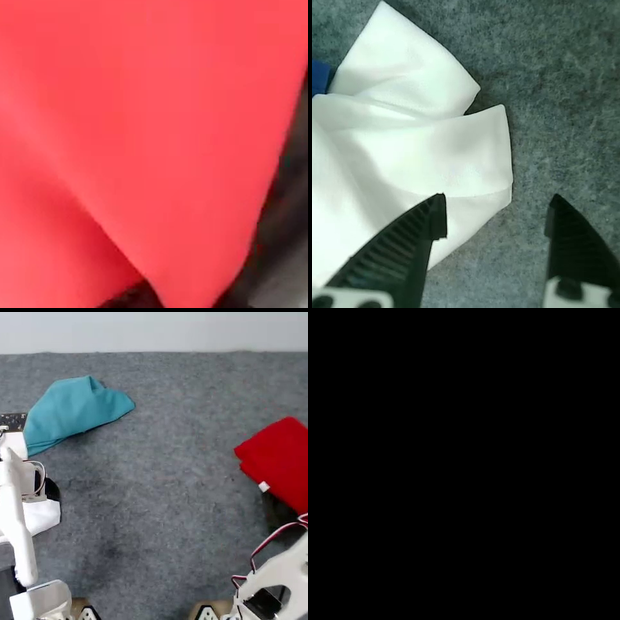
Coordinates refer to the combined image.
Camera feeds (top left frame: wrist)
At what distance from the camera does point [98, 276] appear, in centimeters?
Roughly 14.8 centimeters
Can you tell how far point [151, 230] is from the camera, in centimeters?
Roughly 13.5 centimeters
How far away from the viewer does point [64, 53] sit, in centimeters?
Roughly 13.7 centimeters
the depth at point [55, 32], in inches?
Roughly 5.4 inches
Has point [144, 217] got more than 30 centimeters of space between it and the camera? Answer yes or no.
No
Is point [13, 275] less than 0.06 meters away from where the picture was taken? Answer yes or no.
No
